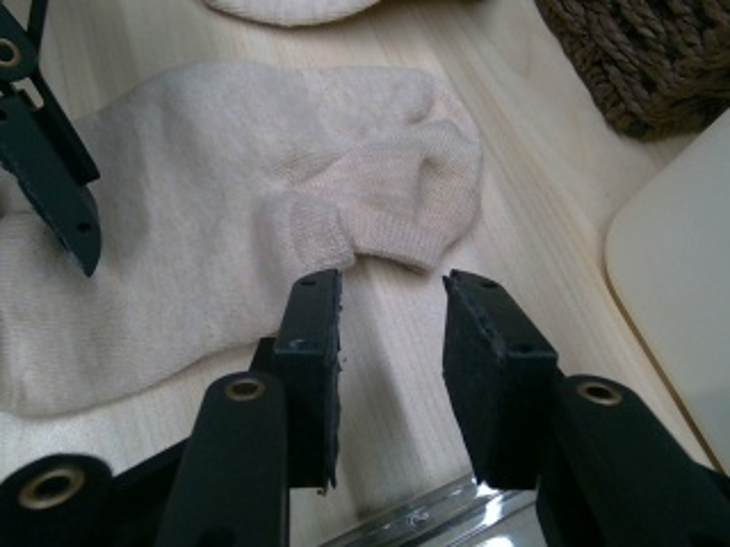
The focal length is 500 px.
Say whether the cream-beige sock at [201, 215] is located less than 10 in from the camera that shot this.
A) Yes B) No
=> A) Yes
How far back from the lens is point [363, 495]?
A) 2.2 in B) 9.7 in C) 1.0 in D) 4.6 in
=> D) 4.6 in
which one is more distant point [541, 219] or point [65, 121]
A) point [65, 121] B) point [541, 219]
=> B) point [541, 219]
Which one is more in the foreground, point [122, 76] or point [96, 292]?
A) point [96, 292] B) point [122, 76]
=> A) point [96, 292]
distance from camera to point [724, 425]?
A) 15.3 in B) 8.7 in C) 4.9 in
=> C) 4.9 in
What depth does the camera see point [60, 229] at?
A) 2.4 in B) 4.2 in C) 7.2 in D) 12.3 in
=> B) 4.2 in
